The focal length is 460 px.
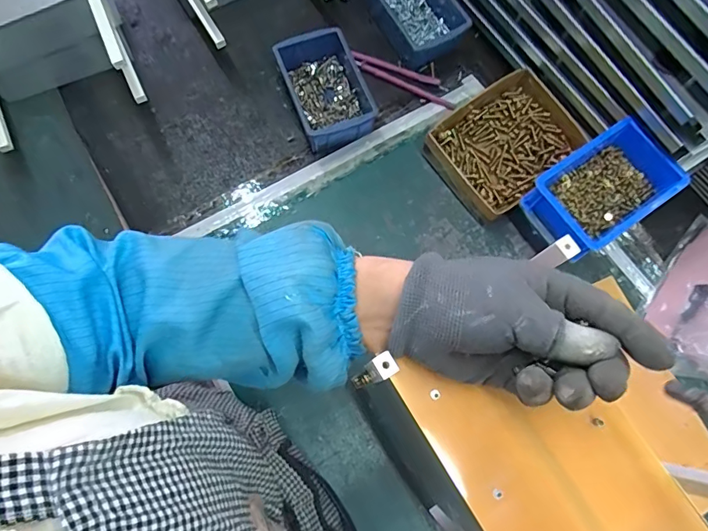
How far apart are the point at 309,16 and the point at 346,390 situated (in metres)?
0.607

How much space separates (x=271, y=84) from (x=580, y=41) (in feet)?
1.317

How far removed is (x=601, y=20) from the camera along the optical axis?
0.525 meters

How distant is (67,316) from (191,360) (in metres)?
0.072

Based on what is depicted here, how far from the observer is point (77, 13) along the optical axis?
555 mm

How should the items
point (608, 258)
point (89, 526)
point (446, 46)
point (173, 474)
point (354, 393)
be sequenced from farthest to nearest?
point (446, 46)
point (608, 258)
point (354, 393)
point (173, 474)
point (89, 526)

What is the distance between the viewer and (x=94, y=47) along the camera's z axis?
1.956ft

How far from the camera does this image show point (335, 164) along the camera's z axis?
0.605 meters

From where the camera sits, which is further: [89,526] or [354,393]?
[354,393]

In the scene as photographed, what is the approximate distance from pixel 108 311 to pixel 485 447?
0.243 metres

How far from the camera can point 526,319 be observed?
0.785ft

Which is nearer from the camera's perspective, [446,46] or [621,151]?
[621,151]

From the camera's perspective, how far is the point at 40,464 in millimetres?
173

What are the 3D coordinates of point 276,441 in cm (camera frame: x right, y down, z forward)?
(-7.0, 16.0, 41.4)

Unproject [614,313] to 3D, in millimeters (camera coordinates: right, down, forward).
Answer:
(140, 26, 245)

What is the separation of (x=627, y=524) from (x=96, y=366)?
33.0 centimetres

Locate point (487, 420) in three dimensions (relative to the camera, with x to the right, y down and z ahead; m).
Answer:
(0.084, 0.098, 0.289)

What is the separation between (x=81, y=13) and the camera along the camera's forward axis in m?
0.558

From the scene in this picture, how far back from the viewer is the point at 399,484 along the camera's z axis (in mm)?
493

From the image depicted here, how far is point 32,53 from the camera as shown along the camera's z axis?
0.575m

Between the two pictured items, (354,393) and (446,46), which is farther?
(446,46)

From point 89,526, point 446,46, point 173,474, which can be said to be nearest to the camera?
point 89,526

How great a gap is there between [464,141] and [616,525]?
45.7 cm
